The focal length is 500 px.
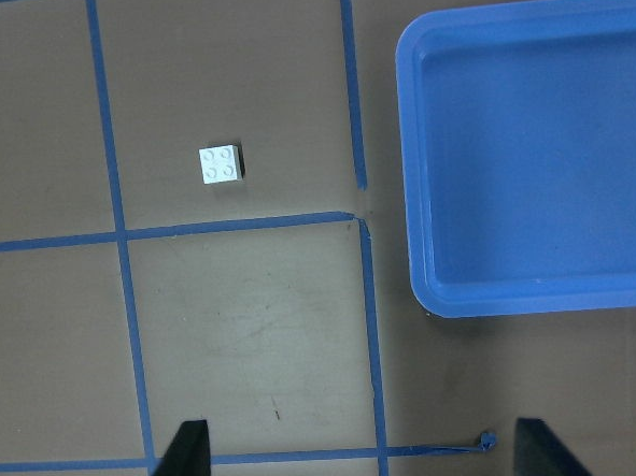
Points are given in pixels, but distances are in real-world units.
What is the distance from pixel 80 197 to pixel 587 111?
0.485 meters

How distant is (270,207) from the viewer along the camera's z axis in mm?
482

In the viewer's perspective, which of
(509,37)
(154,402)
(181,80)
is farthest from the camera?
(154,402)

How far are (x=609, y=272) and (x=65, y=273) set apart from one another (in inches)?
20.78

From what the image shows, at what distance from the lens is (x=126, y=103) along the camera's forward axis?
485 millimetres

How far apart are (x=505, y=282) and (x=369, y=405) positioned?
179 millimetres

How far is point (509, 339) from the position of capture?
473mm

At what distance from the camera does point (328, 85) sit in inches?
18.33

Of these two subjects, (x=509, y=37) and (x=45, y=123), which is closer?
(x=509, y=37)

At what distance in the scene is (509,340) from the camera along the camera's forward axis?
47.3 centimetres

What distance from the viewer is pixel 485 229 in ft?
1.522

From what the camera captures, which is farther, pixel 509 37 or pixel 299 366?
pixel 299 366

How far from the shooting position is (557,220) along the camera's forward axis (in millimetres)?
457

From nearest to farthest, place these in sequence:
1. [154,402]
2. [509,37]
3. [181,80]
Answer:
[509,37], [181,80], [154,402]

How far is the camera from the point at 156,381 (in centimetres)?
51.0

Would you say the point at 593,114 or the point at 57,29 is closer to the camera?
the point at 593,114

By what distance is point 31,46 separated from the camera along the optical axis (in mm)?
488

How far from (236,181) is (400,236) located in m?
0.167

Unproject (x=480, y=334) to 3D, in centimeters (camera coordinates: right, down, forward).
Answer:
(15.6, 9.3, 47.5)

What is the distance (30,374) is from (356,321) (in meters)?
0.345

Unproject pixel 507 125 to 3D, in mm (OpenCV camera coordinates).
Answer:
(172, -103, 453)

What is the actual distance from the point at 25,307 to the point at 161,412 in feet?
0.579

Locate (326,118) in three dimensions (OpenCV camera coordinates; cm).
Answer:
(0.8, -11.2, 46.9)
